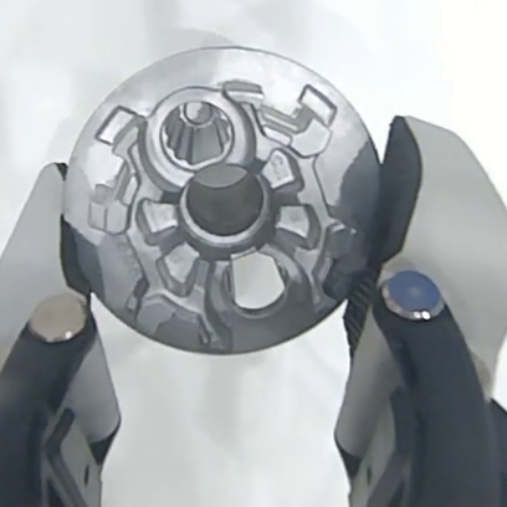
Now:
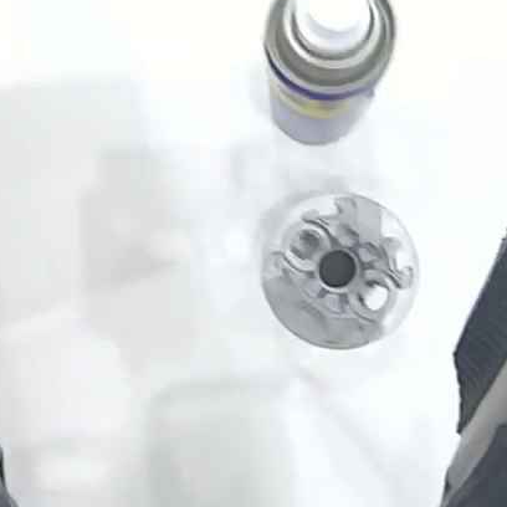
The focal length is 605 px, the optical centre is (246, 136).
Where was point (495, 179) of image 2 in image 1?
[484, 51]
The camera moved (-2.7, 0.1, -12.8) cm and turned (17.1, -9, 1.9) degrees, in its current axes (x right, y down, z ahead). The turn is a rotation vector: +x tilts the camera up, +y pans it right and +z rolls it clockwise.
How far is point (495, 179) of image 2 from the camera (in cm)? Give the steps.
Match in image 1: (484, 51)
Lens distortion: too large to triangulate
Estimated depth ≈ 27.5 cm
